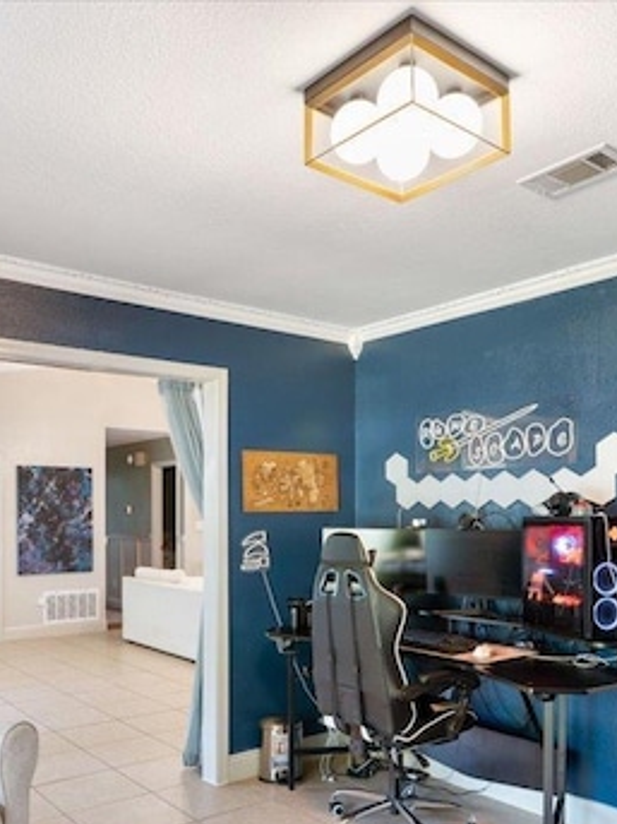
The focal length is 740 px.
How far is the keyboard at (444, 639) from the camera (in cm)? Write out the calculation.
Edges: (401, 637), (474, 647)
Physical size ≈ 34.0 cm
Apparent size = √((474 - 401)² + (647 - 637)²) = 74 px
Depth = focal length · physical size / apparent size = 740 · 34.0 / 74 = 340.0 cm
